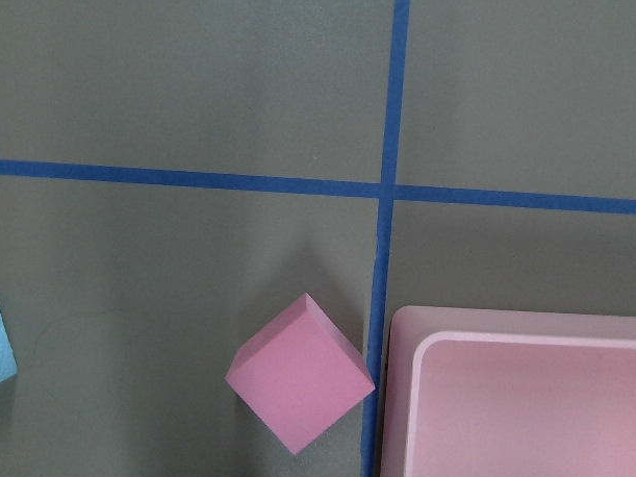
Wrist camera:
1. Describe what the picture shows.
A pink cube sits beside a pink tray on a grey surface marked with crossing blue lines, with part of a light blue object at the left edge.
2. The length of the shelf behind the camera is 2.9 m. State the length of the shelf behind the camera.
The shelf behind the camera is 2.9 m long.
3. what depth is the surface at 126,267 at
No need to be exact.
around 320 mm
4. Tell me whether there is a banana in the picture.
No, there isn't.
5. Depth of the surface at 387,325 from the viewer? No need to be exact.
around 329 mm
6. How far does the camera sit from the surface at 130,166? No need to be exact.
around 315 mm
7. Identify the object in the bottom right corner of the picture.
It is a pink tray or bin with raised edges.
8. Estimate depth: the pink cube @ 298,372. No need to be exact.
around 267 mm
